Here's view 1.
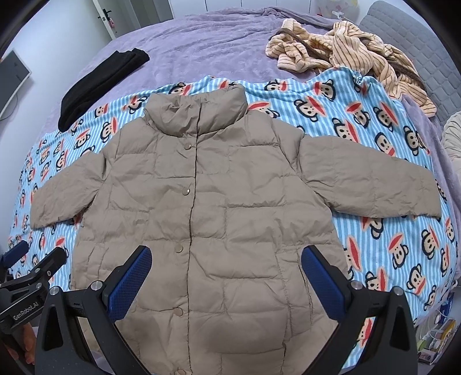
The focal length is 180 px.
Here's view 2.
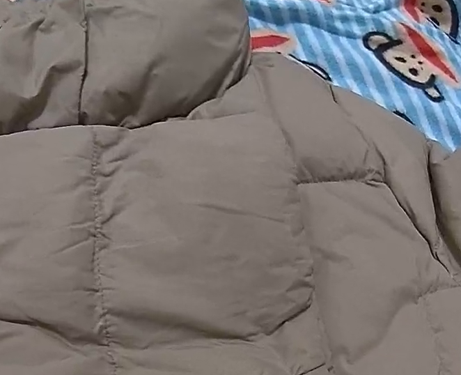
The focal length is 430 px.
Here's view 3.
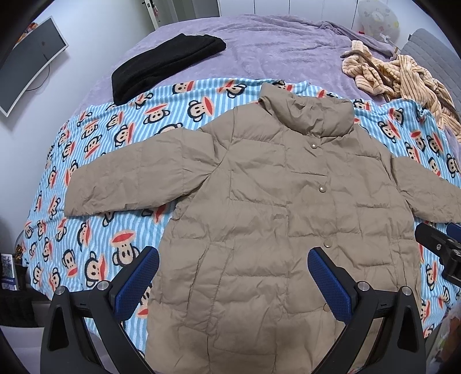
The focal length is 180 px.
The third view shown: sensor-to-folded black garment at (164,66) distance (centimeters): 46.2
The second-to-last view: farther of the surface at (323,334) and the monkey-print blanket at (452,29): monkey-print blanket at (452,29)
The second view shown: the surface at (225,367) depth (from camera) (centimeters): 16.4
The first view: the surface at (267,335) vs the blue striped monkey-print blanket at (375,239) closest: surface at (267,335)
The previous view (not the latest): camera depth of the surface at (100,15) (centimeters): 21.7
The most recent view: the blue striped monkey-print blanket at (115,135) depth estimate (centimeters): 39.6
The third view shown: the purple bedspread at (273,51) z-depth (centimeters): 51.3
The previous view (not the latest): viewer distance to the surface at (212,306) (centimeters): 17.0
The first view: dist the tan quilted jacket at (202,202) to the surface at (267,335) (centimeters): 24.8
